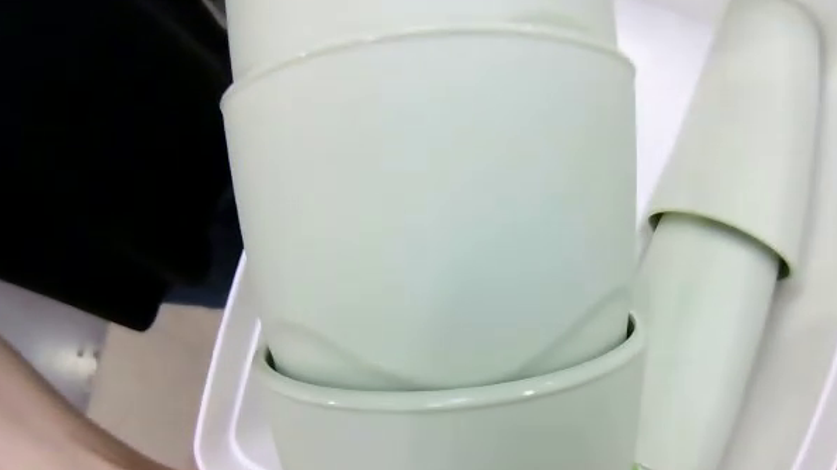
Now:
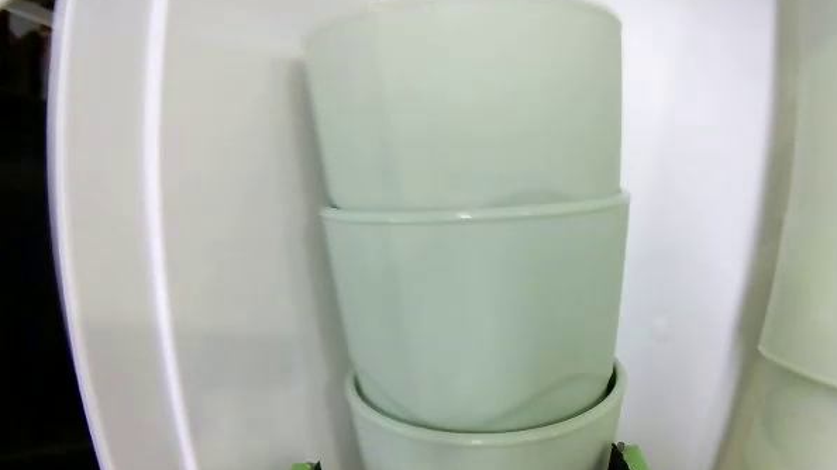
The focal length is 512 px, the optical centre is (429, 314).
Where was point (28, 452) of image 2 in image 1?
[75, 219]
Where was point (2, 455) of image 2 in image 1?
[57, 206]
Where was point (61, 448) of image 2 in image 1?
[99, 232]
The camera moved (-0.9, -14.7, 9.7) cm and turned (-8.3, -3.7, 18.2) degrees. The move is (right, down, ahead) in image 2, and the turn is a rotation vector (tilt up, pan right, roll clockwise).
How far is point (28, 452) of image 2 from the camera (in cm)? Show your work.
Match in image 1: (75, 219)
Lens distortion: too large to triangulate
Depth by eye ≈ 29.7 cm
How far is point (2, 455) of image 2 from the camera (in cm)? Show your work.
Match in image 1: (57, 206)
Lens distortion: too large to triangulate
Depth by eye ≈ 27.2 cm
